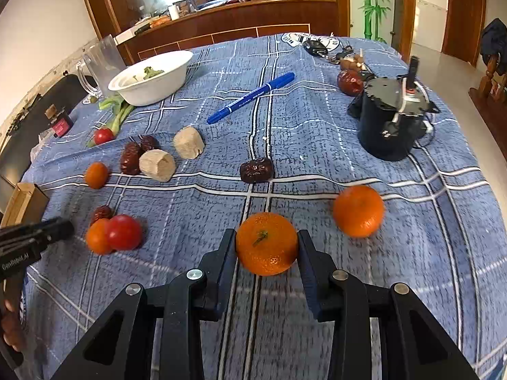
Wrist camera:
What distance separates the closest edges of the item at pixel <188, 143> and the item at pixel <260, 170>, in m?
0.06
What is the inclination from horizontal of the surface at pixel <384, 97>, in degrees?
7
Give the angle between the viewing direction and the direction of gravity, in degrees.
35
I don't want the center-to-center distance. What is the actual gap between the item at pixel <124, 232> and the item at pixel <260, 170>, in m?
0.09
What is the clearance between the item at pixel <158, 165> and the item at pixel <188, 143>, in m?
0.01
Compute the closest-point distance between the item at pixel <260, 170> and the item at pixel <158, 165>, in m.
0.07
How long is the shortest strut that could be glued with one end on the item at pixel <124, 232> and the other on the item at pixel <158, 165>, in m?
0.05
